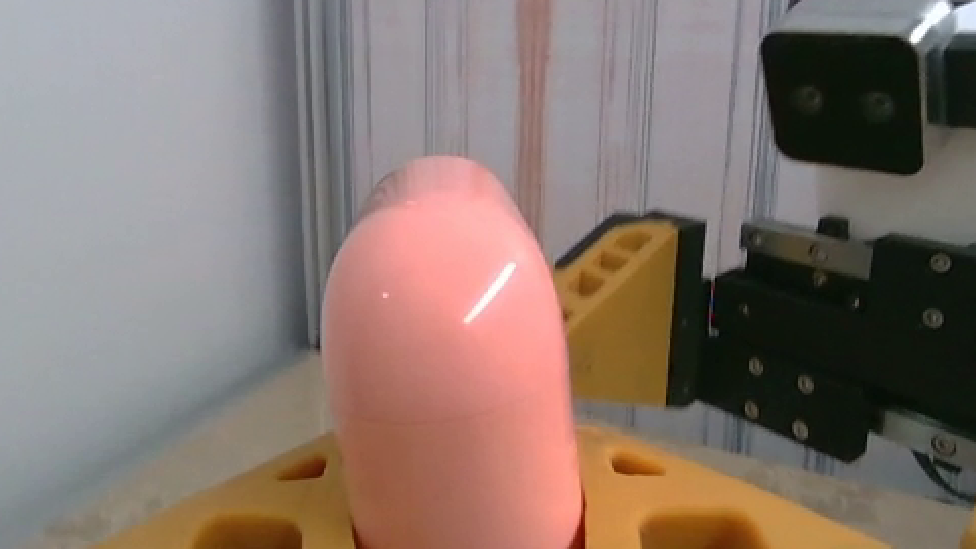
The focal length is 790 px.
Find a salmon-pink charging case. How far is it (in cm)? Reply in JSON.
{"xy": [442, 315], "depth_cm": 6.1}
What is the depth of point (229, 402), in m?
0.788
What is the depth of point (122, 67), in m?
0.729
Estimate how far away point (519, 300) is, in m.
0.064
